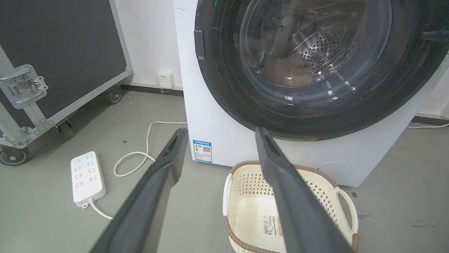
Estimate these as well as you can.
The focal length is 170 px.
> Please work out how wide the white power strip near (x=88, y=183) is. I need it in cm. A rough figure will do. Reply in plain English.
Around 11 centimetres, I'd say.
> Which has the larger depth value, the cream perforated basket or the white power strip near (x=88, y=183)? Reply in plain English.
The white power strip, by depth.
